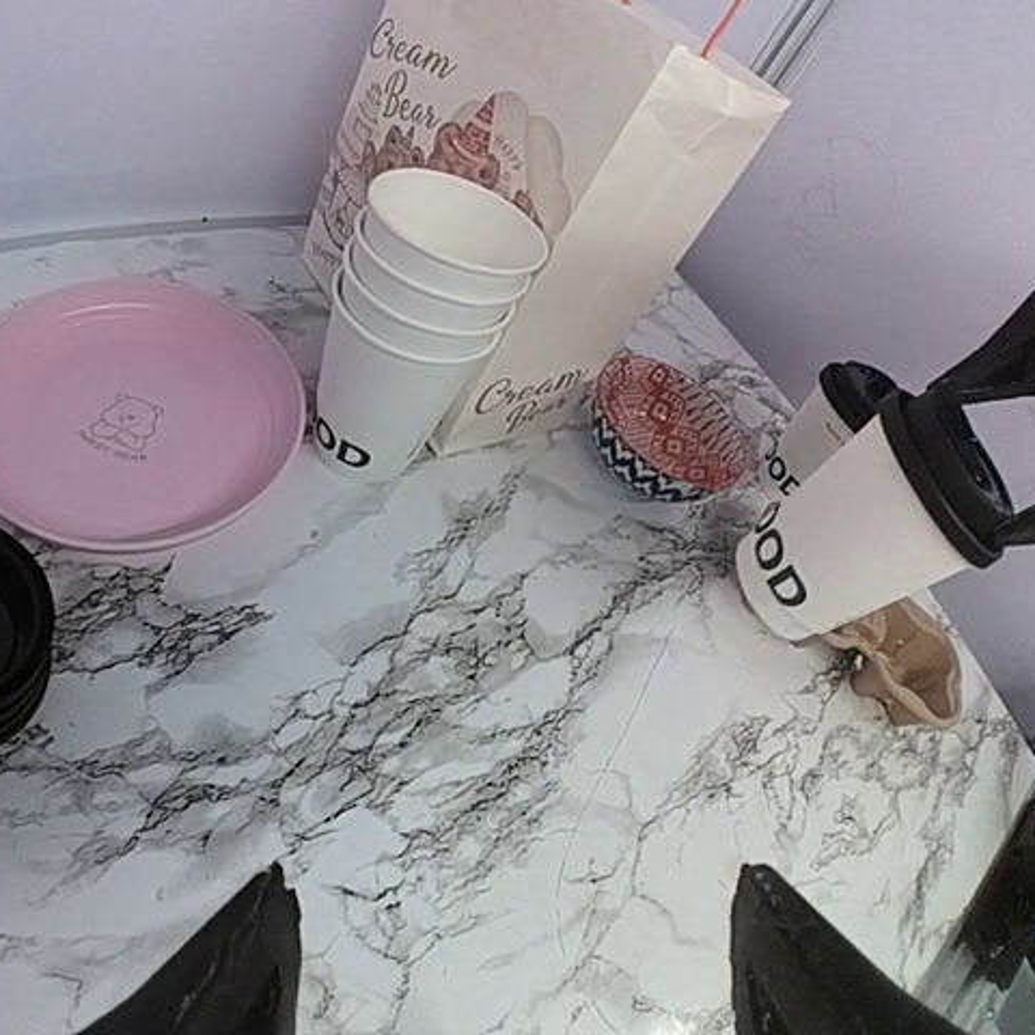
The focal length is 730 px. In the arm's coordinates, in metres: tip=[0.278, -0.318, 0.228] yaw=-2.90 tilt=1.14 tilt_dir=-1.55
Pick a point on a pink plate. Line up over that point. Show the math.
Pink plate: at (128, 410)
Spot straight below the gripper: (291, 967)
Error right in the image ≈ -0.135 m
Error up in the image ≈ 0.265 m
Image right, in the arm's axes = (cos(yaw), sin(yaw)) = (cos(-2.90), sin(-2.90)) = (-0.971, -0.239)
Image up, in the arm's axes = (-sin(yaw), cos(yaw)) = (0.239, -0.971)
Move = error right × image right + error up × image up = -0.135 × (-0.971, -0.239) + 0.265 × (0.239, -0.971) = (0.194, -0.225) m
Goal = tip + move = (0.278, -0.318) + (0.194, -0.225) = (0.472, -0.543) m
Length of the move = √(0.194² + (-0.225)²) = 0.297 m
Lined up before moving (within 0.02 m)? 0.297 ≥ 0.02, so no
